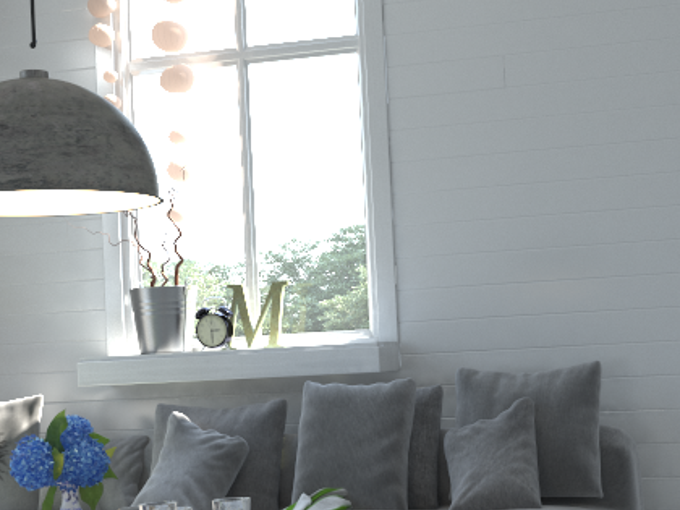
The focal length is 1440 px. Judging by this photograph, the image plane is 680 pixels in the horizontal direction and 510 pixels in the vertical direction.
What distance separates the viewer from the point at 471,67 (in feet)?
21.5

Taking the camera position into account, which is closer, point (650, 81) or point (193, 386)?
point (650, 81)

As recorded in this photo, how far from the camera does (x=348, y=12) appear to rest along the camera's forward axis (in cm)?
684

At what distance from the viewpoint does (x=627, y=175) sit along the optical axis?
628 centimetres

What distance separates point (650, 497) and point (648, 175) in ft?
4.65

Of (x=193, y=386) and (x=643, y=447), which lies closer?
(x=643, y=447)

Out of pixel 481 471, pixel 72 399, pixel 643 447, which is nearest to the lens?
pixel 481 471

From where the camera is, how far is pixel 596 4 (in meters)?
6.36

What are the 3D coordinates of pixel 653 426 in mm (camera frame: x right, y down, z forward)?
(1370, 752, 6180)

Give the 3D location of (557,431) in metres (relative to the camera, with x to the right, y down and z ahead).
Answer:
(0.89, 0.72, 5.79)

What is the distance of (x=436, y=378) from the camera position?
654 centimetres

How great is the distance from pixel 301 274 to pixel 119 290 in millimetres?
919

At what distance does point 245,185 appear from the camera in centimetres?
696

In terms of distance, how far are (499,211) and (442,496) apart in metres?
1.32

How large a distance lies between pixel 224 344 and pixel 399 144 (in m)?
1.22

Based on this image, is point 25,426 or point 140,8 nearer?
point 25,426

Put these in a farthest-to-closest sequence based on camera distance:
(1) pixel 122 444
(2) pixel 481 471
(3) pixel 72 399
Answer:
(3) pixel 72 399 > (1) pixel 122 444 > (2) pixel 481 471

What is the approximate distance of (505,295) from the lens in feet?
21.1

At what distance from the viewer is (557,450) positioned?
5.76 metres

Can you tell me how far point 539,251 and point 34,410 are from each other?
2448mm

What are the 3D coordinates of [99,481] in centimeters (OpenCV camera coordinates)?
(-57, 55, 352)

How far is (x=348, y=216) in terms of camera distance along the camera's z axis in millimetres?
6794

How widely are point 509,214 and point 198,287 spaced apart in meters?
1.60
